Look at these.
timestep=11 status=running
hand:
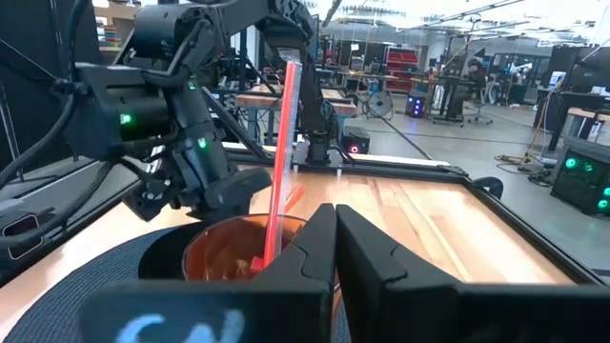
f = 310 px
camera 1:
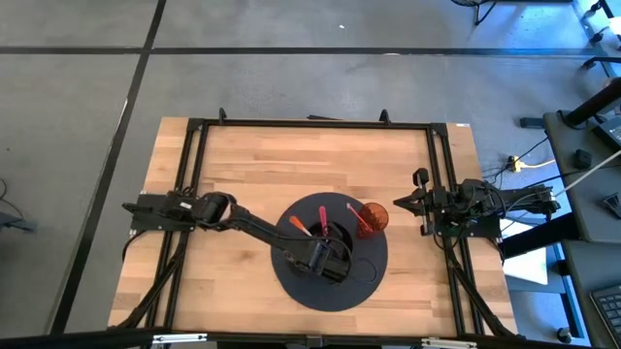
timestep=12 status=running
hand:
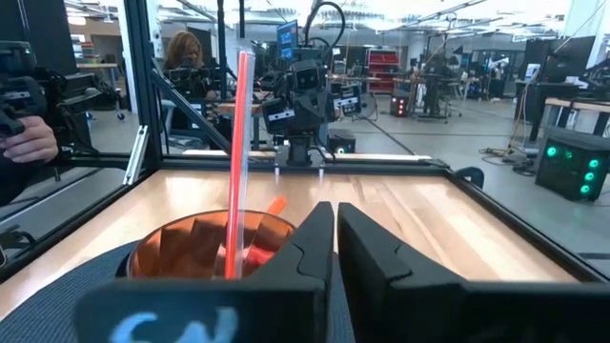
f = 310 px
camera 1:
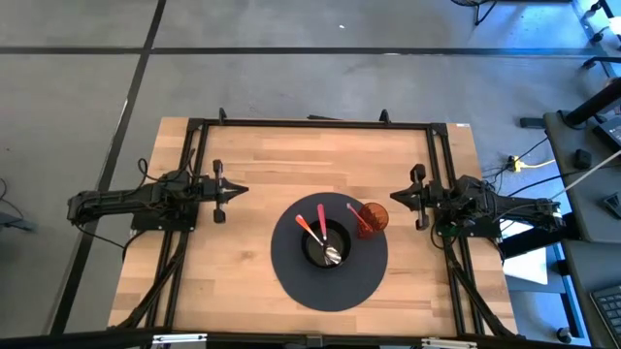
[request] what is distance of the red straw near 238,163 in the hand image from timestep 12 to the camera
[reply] About 213 mm
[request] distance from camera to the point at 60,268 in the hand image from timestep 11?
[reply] About 384 mm
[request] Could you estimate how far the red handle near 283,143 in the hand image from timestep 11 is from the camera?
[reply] About 223 mm
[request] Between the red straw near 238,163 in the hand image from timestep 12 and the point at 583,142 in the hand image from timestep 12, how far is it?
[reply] About 3579 mm
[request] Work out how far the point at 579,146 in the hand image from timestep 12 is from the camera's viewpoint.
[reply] About 2734 mm
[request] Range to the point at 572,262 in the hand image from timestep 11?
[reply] About 480 mm
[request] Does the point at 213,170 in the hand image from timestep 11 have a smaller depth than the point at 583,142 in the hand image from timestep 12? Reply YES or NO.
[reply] YES
